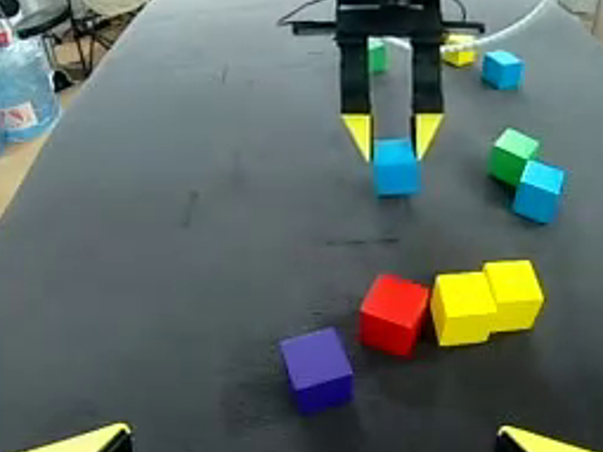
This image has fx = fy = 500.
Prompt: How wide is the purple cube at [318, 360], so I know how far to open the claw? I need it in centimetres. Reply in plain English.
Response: A grasp on the purple cube at [318, 360] requires a jaw opening of about 3.1 cm.

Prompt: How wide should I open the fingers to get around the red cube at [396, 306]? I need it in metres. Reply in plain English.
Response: Side to side, the width of the red cube at [396, 306] is about 0.033 m.

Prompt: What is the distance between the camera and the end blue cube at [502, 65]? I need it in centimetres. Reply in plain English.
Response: The estimated depth of the end blue cube at [502, 65] from the camera is 45.8 cm.

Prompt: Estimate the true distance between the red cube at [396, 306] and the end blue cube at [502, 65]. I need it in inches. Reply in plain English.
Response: The estimated distance from the end blue cube at [502, 65] to the red cube at [396, 306] is 12.9 in.

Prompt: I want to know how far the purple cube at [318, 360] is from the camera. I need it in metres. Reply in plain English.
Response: In this image, the depth of the purple cube at [318, 360] is roughly 0.248 m.

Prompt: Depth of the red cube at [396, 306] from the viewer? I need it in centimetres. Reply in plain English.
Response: The camera is separated from the red cube at [396, 306] by 26.8 cm.

